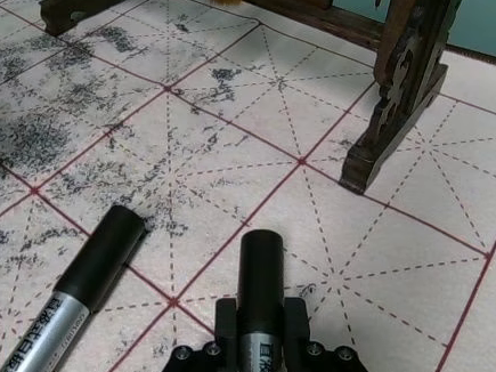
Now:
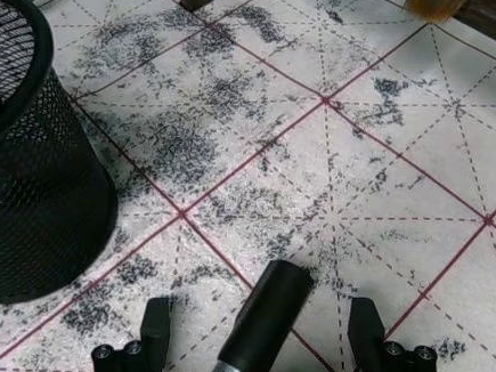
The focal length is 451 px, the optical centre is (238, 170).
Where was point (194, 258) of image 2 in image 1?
[44, 224]
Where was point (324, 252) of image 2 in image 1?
[160, 203]
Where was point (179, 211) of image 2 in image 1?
[32, 188]
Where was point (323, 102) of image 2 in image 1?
[165, 90]
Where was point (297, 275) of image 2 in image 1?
[126, 216]
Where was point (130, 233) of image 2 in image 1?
out of view
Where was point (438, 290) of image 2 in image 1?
[257, 218]
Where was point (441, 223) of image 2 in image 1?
[262, 168]
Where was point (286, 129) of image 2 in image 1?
[131, 114]
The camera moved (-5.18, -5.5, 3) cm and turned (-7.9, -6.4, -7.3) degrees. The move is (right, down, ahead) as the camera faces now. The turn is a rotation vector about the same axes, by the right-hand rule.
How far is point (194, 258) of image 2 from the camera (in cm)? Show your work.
Match in image 1: (44, 224)
Lens distortion: small
Corrected for the turn = (44, 224) rotated by (7.9, 6.4, 7.3) degrees = (101, 140)
Shift in y = 140 - 258 = -118 px
Pixels from centre = 140 - 170 = -30 px
Depth = (focal length * move down - pixels from centre * move ahead) / shift = (451 * (-5.5) - (-30) * 3) / (-118) = (-2480.5 - (-90)) / (-118) = -2390.5 / (-118) = 20.3 cm
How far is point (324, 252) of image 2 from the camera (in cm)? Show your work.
Match in image 1: (160, 203)
Lens distortion: small
Corrected for the turn = (160, 203) rotated by (7.9, 6.4, 7.3) degrees = (211, 134)
Shift in y = 134 - 252 = -118 px
Pixels from centre = 134 - 170 = -36 px
Depth = (focal length * move down - pixels from centre * move ahead) / shift = (451 * (-5.5) - (-36) * 3) / (-118) = (-2480.5 - (-108)) / (-118) = -2372.5 / (-118) = 20.1 cm
